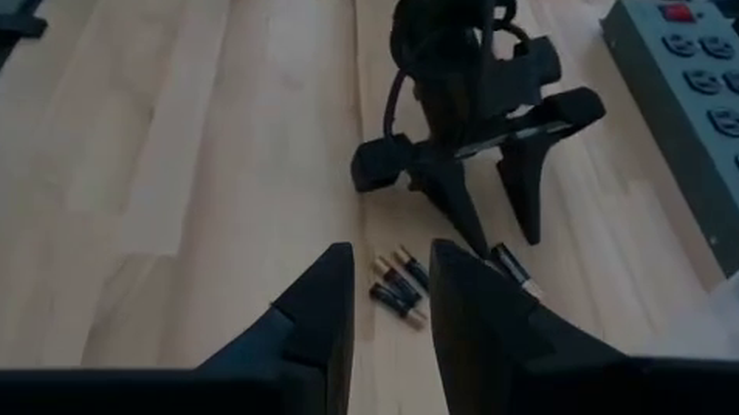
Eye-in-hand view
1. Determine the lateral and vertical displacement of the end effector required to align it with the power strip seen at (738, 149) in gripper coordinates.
Right: 32 centimetres / down: 7 centimetres
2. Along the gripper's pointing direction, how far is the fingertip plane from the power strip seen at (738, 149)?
30 centimetres
